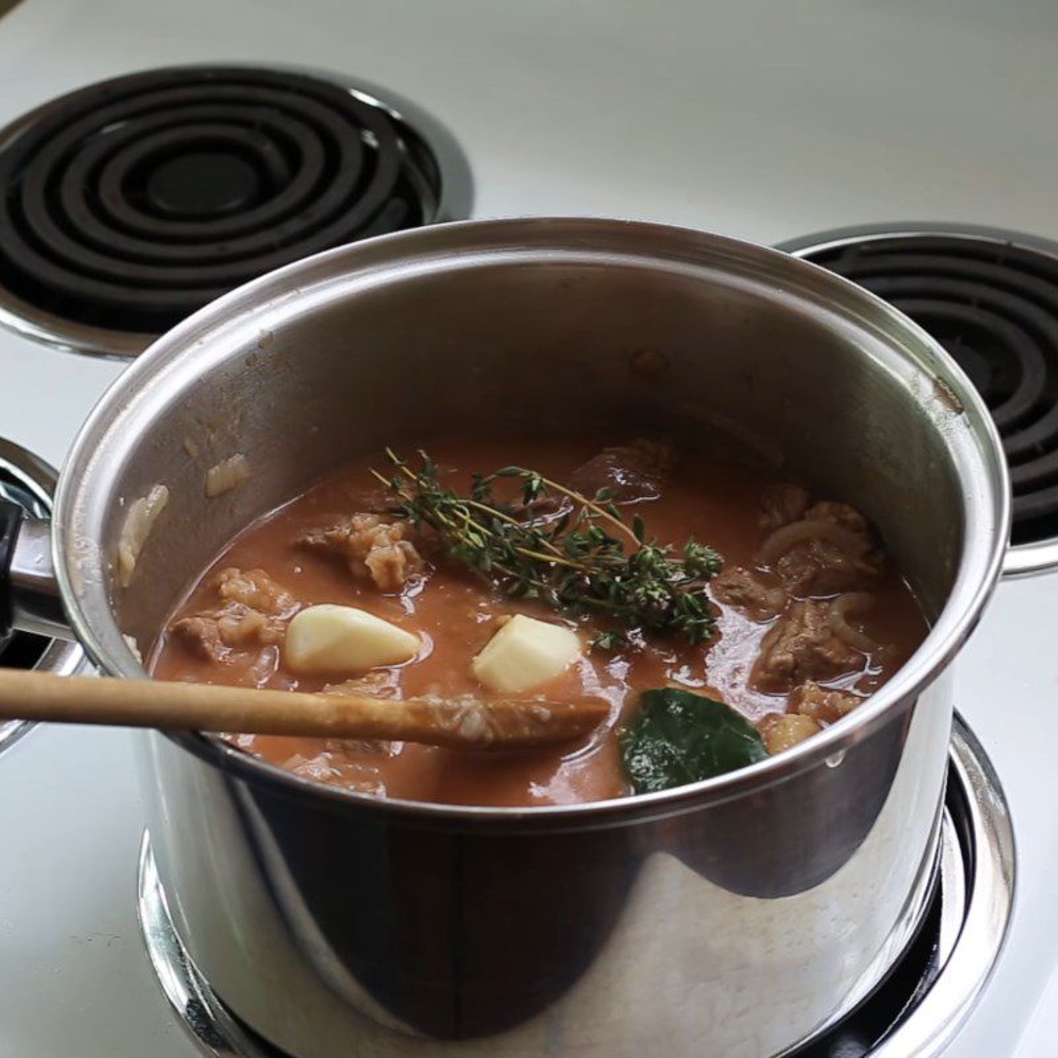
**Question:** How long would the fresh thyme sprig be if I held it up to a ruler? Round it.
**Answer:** about 8 cm

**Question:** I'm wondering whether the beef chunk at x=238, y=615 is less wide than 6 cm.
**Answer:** yep

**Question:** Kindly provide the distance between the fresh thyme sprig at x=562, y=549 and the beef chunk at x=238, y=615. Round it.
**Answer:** about 7 cm

